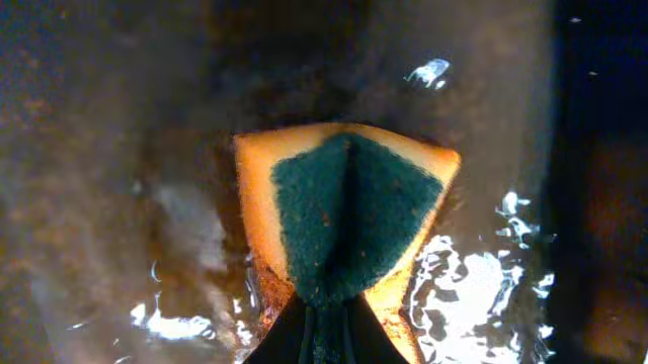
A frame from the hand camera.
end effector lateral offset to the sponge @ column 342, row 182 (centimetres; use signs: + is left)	-0.5
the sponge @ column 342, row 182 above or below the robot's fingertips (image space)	above
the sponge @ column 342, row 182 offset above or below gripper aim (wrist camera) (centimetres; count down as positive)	-3.5
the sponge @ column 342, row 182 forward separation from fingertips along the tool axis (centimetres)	0.5
